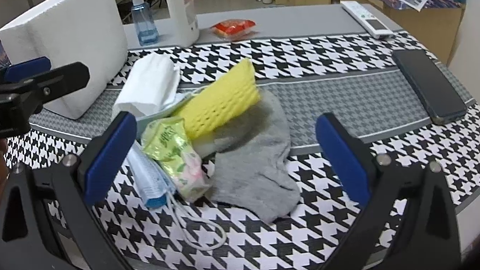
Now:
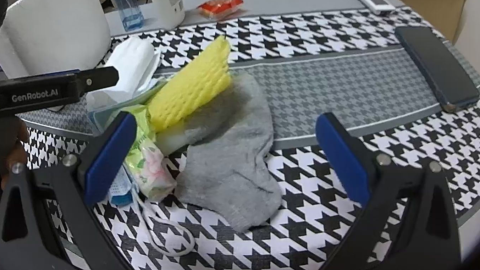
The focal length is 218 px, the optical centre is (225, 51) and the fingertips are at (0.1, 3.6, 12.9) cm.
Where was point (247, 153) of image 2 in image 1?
[269, 158]
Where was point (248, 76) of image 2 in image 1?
[269, 93]
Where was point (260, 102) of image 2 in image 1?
[280, 115]
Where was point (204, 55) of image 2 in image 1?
[233, 74]
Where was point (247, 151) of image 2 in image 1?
[269, 156]
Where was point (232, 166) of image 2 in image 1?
[257, 169]
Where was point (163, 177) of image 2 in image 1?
[202, 179]
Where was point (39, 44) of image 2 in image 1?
[61, 53]
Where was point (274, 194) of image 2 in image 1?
[294, 191]
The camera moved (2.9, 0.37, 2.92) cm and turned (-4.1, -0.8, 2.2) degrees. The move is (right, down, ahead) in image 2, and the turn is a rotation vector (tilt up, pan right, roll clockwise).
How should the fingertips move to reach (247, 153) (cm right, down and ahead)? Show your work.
Same point in image 1: (269, 158)
Lens distortion: too large to triangulate
Depth by eye ≈ 15.5 cm
Right of the camera ≈ 1.7 cm
Down from the camera ≈ 7.9 cm
Offset = (right, down, depth) − fingertips = (1.7, 7.9, 15.5) − (0.1, 3.6, 12.9) = (1.6, 4.3, 2.6) cm
Between the fingers? no
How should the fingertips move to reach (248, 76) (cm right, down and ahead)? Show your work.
Same point in image 1: (269, 93)
Lens distortion: small
With the camera's turn undone = (269, 93) rotated by (4.1, 0.8, -2.2) degrees = (273, 75)
Parallax in x = 273 − 248 = 25 px
Pixels from centre = 273 − 225 = 48 px
Depth = (focal length × move right − pixels from centre × move ahead) ÷ parallax = (218 × 2.9 − 48 × 2.92) ÷ 25 = (632.2 − 140.16) ÷ 25 = 492.04 ÷ 25 = 19.7 cm
Right of the camera = (x − centre x) × depth ÷ focal length = (248 − 225) × 19.7 ÷ 218 = 2.1 cm
Down from the camera = (y − centre y) × depth ÷ focal length = (76 − 51) × 19.7 ÷ 218 = 2.3 cm
Offset = (right, down, depth) − fingertips = (2.1, 2.3, 19.7) − (0.1, 3.6, 12.9) = (2.0, -1.3, 6.8) cm
Between the fingers? no
